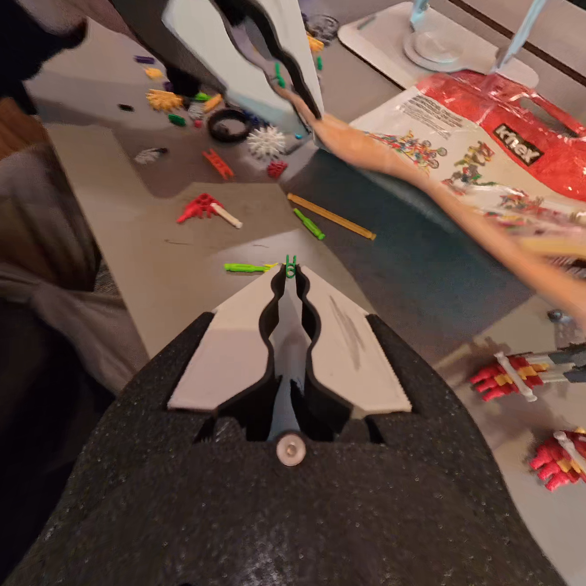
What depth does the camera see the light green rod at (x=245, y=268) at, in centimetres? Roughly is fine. 20
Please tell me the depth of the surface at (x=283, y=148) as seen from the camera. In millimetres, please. 249
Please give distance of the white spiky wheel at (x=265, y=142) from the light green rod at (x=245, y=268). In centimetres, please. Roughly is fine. 14
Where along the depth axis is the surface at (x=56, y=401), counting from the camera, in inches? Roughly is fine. 8
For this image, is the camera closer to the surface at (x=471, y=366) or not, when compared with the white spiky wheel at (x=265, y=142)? yep
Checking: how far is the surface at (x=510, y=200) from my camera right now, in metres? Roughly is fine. 0.21
